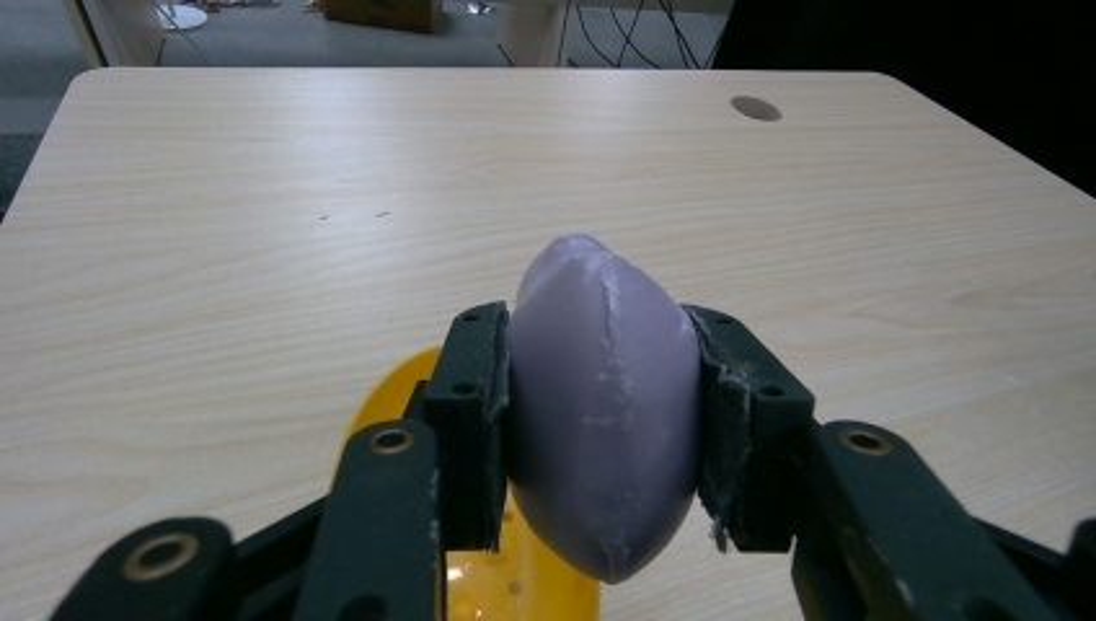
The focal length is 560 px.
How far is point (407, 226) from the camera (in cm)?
33.8
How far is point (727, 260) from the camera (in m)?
0.36
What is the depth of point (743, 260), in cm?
36.3
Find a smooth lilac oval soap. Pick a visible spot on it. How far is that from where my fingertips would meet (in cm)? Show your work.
Where the fingertips would meet: at (596, 348), depth ≈ 11.4 cm
Smooth lilac oval soap: at (603, 348), depth ≈ 7.7 cm
Ahead = object depth - fingertip depth = 7.7 - 11.4 = -3.7 cm
Right of the fingertips ≈ -0.2 cm
Down from the fingertips ≈ -0.2 cm
Straight-line distance = sqrt(ahead^2 + right^2 + down^2) = sqrt((-3.7)^2 + (-0.2)^2 + (-0.2)^2) = 3.7 cm
